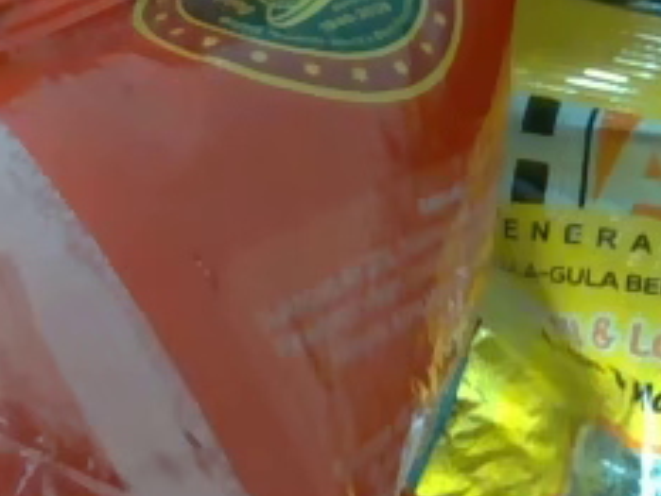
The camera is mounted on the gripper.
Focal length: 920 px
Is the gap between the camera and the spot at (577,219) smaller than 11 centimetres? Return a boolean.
False
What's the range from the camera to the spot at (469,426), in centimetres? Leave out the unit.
18.5
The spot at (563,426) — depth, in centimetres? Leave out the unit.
17.8
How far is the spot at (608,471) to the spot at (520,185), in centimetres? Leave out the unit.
5.9
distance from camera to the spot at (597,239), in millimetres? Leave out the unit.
154
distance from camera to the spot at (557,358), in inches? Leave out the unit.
6.7
